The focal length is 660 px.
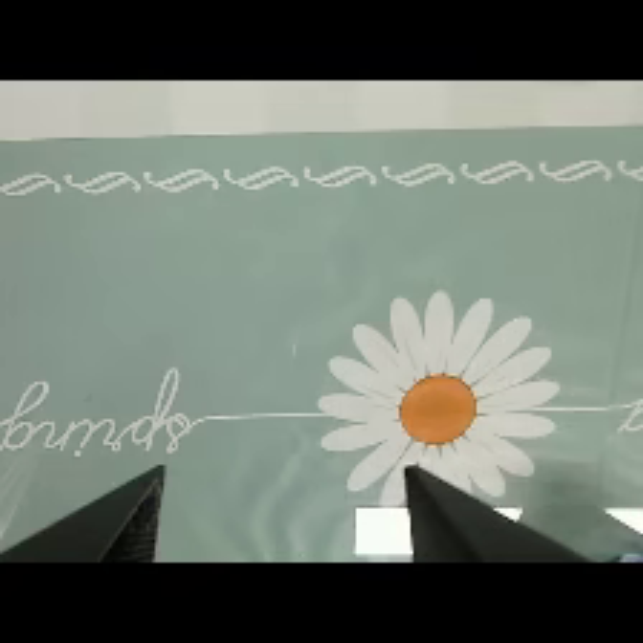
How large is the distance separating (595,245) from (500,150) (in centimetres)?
6.5

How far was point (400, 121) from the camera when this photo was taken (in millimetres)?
290

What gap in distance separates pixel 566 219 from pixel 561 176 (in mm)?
20

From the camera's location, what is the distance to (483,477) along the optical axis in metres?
0.347

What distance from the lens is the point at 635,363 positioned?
13.00 inches

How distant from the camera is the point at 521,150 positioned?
0.296m

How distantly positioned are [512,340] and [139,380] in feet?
0.604

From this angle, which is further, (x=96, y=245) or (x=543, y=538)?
(x=96, y=245)

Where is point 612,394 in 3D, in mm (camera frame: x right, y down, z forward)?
(170, 18, 335)

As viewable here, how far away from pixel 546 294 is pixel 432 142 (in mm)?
92

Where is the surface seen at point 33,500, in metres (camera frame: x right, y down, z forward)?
(-0.127, 0.074, 0.340)

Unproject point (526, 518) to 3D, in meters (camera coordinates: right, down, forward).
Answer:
(0.133, 0.086, 0.354)

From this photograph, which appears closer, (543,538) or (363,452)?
(543,538)

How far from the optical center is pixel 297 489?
1.130 feet

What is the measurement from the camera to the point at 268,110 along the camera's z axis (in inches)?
11.29

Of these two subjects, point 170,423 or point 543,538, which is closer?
point 543,538

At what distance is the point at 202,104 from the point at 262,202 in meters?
0.049

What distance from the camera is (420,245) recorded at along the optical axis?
12.09 inches

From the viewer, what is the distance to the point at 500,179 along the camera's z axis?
0.983 feet

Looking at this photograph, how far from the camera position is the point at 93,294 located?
30.9 centimetres
